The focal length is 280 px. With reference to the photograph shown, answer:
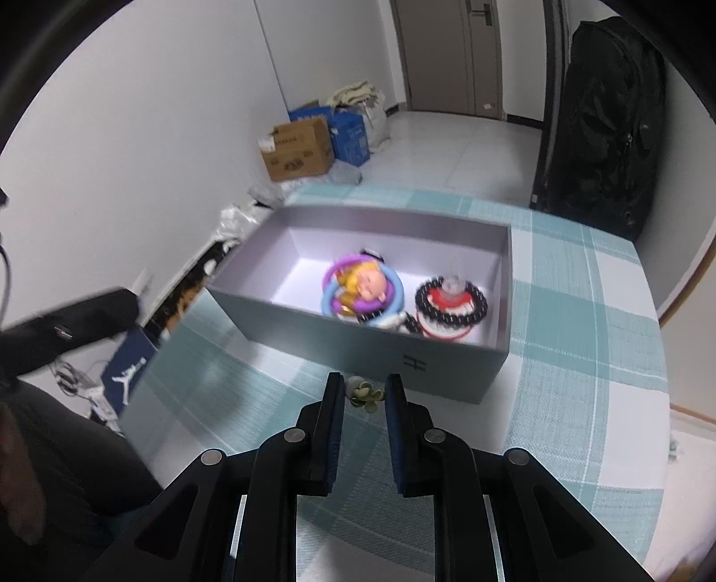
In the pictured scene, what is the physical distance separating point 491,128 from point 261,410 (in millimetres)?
2202

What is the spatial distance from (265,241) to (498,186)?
46.49 inches

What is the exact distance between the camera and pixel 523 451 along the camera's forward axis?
6.5cm

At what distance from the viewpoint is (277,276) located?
23.2cm

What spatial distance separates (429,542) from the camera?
0.342 feet

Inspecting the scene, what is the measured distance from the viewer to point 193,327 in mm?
225

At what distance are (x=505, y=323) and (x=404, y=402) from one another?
59 millimetres

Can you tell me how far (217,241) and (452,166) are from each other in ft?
3.743

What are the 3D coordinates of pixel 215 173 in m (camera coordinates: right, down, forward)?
(-0.593, -0.545, 0.877)

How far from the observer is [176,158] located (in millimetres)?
702

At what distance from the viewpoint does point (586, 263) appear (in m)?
0.198

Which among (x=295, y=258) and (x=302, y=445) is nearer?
(x=302, y=445)

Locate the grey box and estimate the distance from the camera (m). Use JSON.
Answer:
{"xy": [358, 348], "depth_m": 0.144}

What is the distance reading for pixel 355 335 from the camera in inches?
5.27

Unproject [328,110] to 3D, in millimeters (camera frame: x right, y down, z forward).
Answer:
(-164, -892, 985)

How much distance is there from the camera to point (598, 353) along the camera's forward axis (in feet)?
0.481

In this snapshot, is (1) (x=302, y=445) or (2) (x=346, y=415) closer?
(1) (x=302, y=445)

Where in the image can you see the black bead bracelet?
(450, 301)

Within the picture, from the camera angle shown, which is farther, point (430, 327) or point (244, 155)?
point (244, 155)
